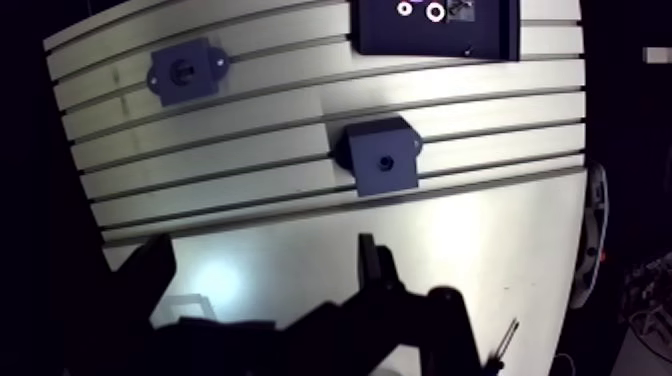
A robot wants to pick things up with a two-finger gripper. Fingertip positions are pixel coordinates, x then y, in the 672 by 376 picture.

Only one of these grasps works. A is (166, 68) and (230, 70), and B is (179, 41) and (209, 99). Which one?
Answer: B

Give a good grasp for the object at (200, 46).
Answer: [[188, 37], [201, 102]]

